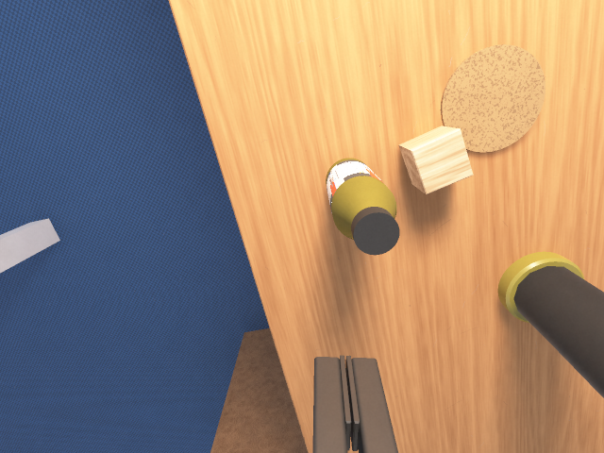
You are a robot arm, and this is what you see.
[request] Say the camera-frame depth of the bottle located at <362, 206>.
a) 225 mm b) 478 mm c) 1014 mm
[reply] a
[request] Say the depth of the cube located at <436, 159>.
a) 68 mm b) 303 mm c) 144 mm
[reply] b
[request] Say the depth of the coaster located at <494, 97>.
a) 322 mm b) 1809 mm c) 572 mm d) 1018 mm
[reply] a
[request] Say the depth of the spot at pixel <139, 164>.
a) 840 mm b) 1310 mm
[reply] b
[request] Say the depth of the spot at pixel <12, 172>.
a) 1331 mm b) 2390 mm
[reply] a
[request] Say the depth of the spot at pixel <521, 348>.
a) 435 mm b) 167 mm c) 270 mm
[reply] a
